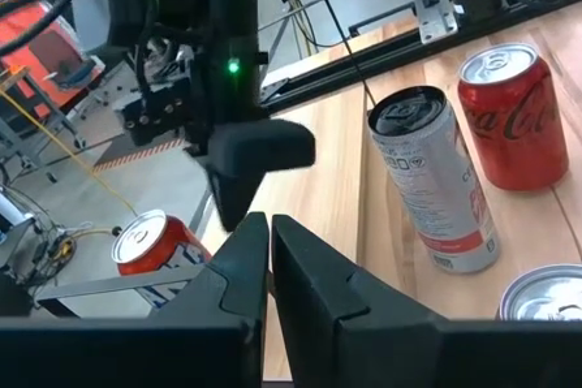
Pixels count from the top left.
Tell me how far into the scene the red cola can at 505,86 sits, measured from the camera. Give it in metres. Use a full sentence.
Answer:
In this image, the depth of the red cola can at 505,86 is roughly 0.319 metres.
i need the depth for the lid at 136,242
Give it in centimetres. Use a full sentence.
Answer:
The lid at 136,242 sits 33.6 centimetres from the camera.
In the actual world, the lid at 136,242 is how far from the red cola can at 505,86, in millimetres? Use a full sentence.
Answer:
The distance from the lid at 136,242 to the red cola can at 505,86 is 311 millimetres.
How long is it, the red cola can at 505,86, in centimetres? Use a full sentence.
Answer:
The overall length of the red cola can at 505,86 works out to 12.7 centimetres.
